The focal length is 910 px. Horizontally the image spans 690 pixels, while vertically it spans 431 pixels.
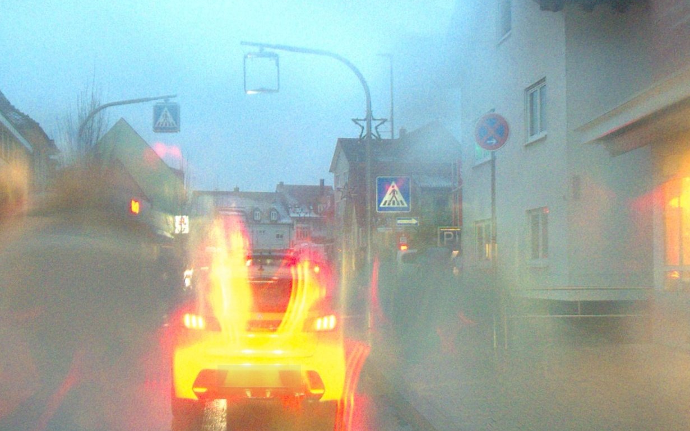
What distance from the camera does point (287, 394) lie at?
317 inches

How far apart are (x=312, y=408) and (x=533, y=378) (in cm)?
396

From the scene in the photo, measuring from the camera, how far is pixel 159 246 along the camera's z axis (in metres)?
63.0

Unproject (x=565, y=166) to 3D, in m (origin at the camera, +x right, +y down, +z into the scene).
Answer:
(4.64, -0.98, 19.56)

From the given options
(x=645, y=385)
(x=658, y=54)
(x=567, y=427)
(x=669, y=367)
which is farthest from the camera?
(x=658, y=54)

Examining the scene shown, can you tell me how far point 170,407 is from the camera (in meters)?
7.74

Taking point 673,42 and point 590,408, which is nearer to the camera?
point 590,408

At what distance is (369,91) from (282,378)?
1259 cm

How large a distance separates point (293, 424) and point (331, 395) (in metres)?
0.43

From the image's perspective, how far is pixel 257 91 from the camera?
19.9 m

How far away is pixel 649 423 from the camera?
26.0 feet

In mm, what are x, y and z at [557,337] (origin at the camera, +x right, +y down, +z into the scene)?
(3929, 2163, 17026)

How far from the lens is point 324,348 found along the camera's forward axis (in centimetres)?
822

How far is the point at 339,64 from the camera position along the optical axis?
2005 centimetres

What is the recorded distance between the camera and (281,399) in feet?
26.3

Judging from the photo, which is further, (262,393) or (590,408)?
(590,408)

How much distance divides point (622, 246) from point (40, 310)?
52.0 ft

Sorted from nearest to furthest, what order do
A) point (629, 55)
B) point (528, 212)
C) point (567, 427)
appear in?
point (567, 427) → point (629, 55) → point (528, 212)

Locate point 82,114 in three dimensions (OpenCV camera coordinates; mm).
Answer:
(-7560, -2774, 25731)

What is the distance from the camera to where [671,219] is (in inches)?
580

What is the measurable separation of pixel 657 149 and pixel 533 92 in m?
7.10

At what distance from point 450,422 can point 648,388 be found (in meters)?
2.70

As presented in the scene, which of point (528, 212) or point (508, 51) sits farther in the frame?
point (508, 51)
